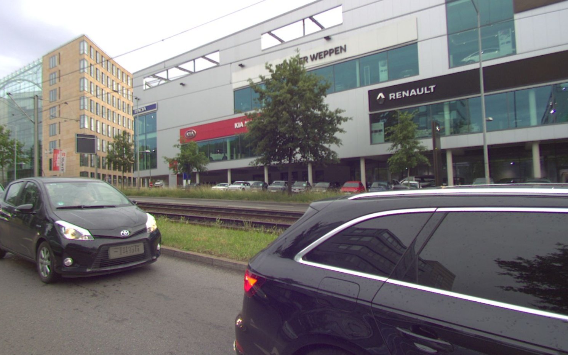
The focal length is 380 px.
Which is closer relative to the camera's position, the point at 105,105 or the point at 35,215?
the point at 35,215

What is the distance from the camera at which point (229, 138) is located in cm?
4768

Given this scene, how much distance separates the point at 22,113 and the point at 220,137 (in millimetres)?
24493

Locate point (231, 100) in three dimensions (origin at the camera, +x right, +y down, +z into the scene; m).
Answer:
(-6.69, -9.44, 47.57)

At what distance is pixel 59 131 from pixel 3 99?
5464cm

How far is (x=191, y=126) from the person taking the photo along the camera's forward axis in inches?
2037

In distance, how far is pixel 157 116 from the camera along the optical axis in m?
56.2

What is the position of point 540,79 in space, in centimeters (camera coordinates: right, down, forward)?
(1888, -705, 2927)

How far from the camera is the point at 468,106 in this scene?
3222 cm

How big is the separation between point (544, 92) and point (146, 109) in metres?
49.8

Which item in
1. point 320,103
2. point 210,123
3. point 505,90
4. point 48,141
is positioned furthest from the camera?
point 48,141

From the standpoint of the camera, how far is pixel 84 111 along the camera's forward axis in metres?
67.9

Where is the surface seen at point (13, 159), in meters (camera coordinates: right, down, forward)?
(-49.38, -3.13, 66.33)

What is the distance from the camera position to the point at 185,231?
919cm

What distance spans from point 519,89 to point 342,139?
1499 cm

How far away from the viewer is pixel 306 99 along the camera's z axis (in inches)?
1063

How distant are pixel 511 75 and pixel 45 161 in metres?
73.8

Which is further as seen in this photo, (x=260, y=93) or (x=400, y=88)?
(x=400, y=88)

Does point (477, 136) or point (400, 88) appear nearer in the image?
point (477, 136)

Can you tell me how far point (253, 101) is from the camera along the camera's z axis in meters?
30.1

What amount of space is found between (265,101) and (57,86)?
63472 millimetres

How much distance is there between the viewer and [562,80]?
2860 cm

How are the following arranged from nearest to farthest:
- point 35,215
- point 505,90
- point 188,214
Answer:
point 35,215 → point 188,214 → point 505,90
